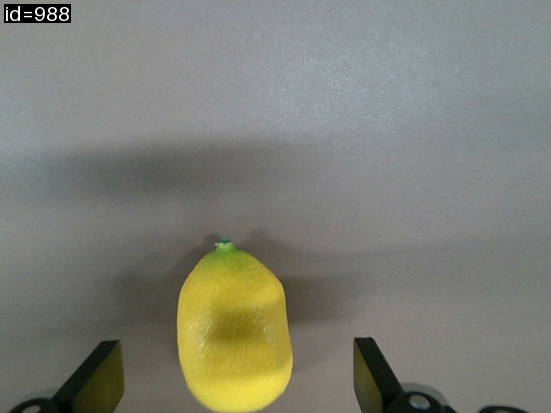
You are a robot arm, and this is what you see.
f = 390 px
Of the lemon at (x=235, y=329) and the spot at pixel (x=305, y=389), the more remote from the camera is the spot at pixel (x=305, y=389).
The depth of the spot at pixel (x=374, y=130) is 21.6 cm.
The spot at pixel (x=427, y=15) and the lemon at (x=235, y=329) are 18.6 cm apart.
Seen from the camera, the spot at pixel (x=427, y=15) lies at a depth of 20.4 cm.
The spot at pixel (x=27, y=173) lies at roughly 21.8 cm from the camera.
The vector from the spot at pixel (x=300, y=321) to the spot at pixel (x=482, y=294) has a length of 11.0 cm.
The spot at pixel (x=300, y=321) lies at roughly 24.1 cm from the camera.
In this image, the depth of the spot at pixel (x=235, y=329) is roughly 18.5 cm.
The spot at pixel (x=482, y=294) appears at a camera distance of 23.9 cm.
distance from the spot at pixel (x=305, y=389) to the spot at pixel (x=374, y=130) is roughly 16.5 cm
